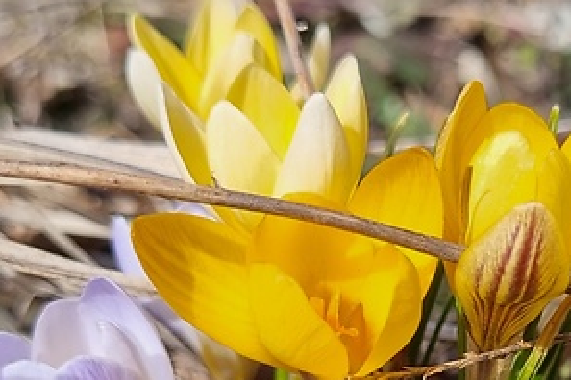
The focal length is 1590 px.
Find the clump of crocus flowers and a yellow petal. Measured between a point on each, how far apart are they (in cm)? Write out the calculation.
Clump of crocus flowers: pixel (502, 275), depth ≈ 23.0 cm
Yellow petal: pixel (341, 294), depth ≈ 25.0 cm
Offset in the image plane ≈ 2.5 cm
Depth offset = 25.0 - 23.0 = 2.0 cm
Total distance = √(offset in the image plane² + depth offset²) = √(2.5² + 2.0²) = 3.2 cm
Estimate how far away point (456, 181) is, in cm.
24.8
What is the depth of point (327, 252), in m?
0.25
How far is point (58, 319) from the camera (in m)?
0.26
